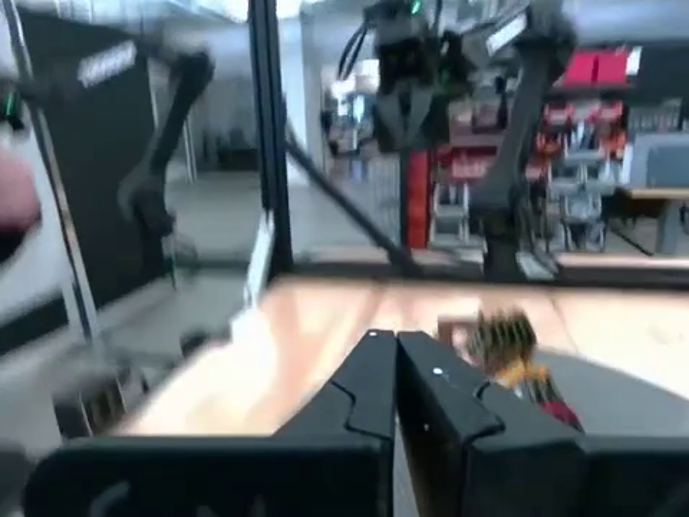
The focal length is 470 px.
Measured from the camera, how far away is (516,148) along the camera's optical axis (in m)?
0.67

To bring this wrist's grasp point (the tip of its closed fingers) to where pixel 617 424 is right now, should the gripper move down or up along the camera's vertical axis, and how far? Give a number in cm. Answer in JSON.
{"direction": "down", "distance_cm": 11.8}

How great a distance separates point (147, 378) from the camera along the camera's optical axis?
0.48 m

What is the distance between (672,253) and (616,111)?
0.82m

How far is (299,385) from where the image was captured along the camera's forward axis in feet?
1.51

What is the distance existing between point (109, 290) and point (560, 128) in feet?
7.74

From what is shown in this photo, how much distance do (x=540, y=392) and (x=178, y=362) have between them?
1.222ft

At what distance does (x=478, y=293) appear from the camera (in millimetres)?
677

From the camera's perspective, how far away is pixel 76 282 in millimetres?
2421

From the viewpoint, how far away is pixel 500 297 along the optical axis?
2.173 feet

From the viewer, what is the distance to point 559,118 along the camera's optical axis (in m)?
1.89

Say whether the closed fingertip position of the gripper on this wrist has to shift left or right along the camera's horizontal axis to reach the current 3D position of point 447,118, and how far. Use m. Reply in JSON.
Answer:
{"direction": "right", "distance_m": 0.087}

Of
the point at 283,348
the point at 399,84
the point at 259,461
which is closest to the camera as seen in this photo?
the point at 259,461

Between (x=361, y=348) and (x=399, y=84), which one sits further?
(x=399, y=84)

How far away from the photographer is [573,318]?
23.23 inches

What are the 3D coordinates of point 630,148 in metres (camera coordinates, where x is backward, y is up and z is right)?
(-1.931, 0.458, 1.195)

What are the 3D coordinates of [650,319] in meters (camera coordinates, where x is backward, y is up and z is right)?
(-0.577, -0.076, 0.384)

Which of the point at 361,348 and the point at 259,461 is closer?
the point at 259,461

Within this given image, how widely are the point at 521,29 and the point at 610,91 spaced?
5.203ft

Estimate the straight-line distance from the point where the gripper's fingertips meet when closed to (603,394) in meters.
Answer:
0.40

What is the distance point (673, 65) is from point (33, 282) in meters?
4.29

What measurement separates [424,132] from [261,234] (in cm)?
37.4

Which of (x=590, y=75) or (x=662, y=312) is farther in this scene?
(x=590, y=75)

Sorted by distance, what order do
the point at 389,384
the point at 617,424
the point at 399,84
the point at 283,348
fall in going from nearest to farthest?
the point at 389,384, the point at 617,424, the point at 399,84, the point at 283,348

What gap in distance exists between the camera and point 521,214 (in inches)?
27.70

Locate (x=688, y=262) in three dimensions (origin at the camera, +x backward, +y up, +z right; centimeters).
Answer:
(-72.8, -0.6, 54.4)

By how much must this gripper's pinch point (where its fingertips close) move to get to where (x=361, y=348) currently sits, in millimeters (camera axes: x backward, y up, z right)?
(15, 2, -8)
